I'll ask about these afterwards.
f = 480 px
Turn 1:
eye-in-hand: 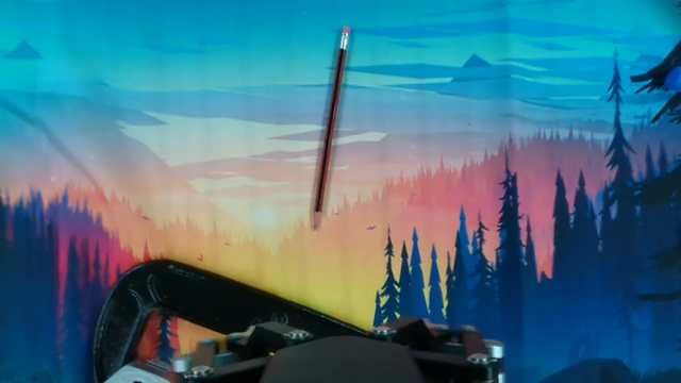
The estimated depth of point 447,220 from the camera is 44.6 centimetres.
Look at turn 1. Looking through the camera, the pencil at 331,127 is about 44.4 centimetres away.
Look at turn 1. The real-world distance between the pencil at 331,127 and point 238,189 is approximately 10.4 centimetres.
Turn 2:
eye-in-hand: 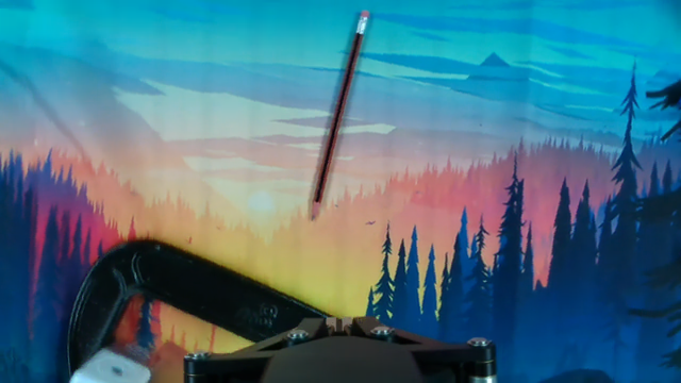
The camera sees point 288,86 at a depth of 42.2 centimetres.
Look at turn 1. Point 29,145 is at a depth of 44.0 centimetres.
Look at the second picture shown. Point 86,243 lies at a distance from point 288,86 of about 22.2 centimetres.
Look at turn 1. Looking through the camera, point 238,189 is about 44.6 centimetres away.
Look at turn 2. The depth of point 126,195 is 41.8 centimetres.
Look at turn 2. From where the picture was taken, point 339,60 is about 42.3 centimetres away.
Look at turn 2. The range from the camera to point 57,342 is 42.0 centimetres.
